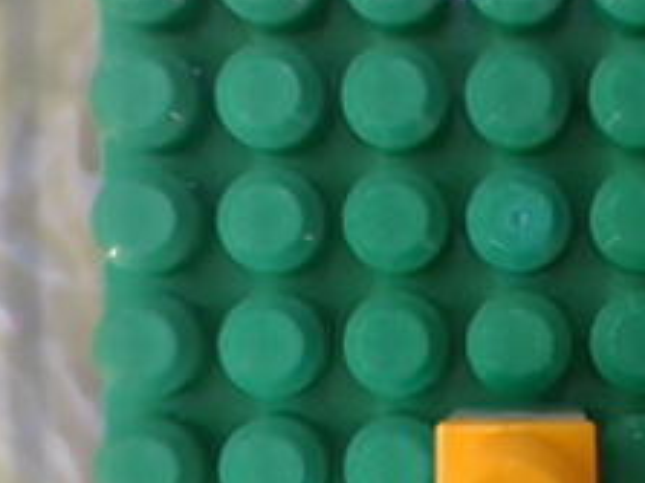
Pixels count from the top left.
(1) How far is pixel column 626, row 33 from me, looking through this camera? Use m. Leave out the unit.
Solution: 0.333
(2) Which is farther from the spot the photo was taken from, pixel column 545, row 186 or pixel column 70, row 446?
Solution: pixel column 70, row 446
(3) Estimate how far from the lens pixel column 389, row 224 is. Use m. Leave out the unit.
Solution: 0.333
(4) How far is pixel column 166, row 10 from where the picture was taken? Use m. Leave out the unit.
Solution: 0.347
